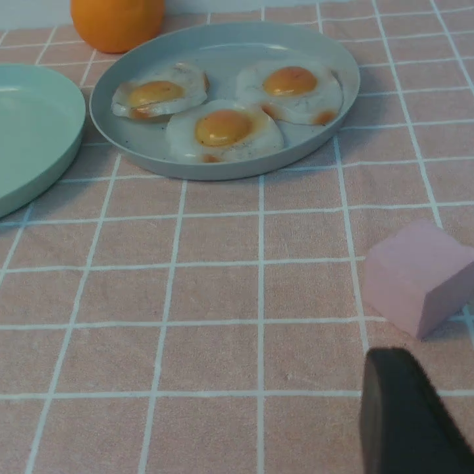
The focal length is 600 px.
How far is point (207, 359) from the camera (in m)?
0.28
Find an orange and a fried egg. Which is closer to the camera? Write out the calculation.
Orange: at (116, 24), depth ≈ 48.9 cm
Fried egg: at (291, 86), depth ≈ 42.7 cm
Comparison: 42.7 < 48.9
Answer: fried egg
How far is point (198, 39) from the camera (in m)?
0.49
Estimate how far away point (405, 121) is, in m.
0.40
